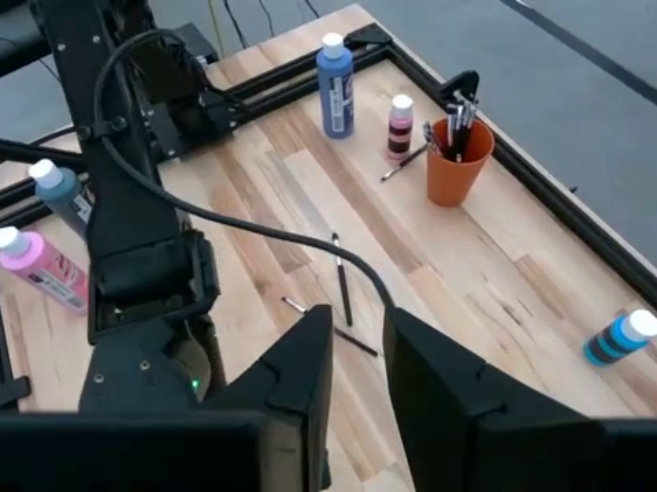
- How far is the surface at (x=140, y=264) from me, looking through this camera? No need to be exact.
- approx. 0.29 m
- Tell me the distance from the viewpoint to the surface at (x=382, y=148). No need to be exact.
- approx. 0.70 m
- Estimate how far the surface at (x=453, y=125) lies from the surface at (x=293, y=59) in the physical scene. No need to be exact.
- approx. 0.38 m
